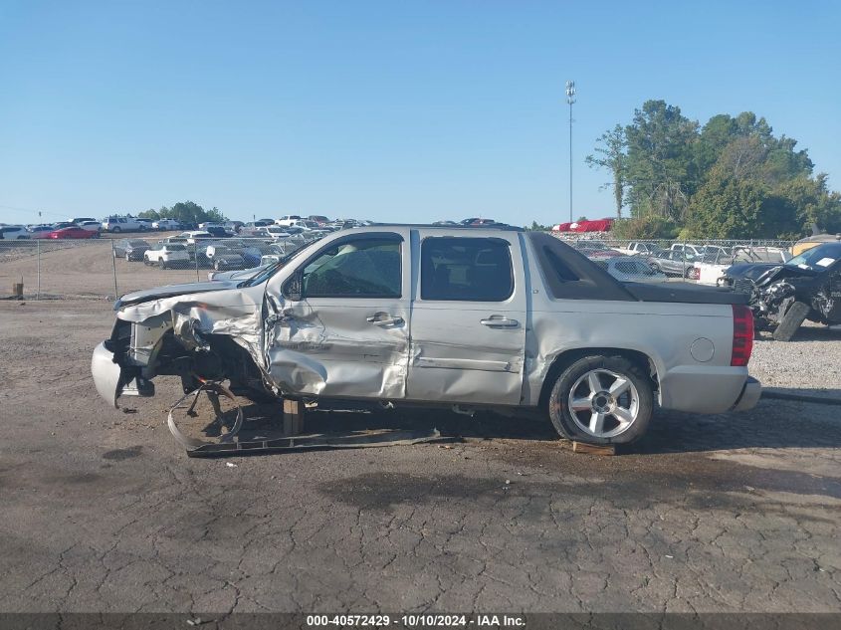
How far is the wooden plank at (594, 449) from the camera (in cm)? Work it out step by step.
Opposite edges: (572, 446), (615, 451)
Actual size ≈ 35.1 cm
Size in the image = √((615 - 572)² + (451 - 446)²) = 43 px
Focal length ≈ 800 px
Distance from the camera = focal length · actual size / size in the image = 800 · 35.1 / 43 = 653.0 cm
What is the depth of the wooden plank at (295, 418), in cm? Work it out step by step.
Opposite edges: (293, 399), (293, 436)
Actual size ≈ 30.8 cm
Size in the image = 436 - 399 = 37 px
Distance from the camera = focal length · actual size / size in the image = 800 · 30.8 / 37 = 665.9 cm
